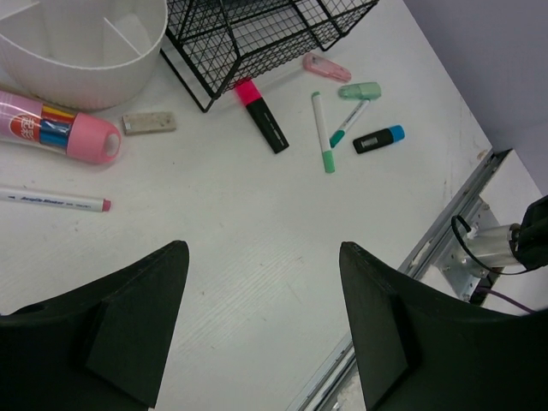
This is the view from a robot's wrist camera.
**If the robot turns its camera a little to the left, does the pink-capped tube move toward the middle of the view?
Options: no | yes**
yes

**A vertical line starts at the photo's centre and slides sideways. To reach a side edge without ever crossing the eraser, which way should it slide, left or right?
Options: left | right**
right

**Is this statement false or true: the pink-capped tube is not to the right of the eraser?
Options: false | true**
true

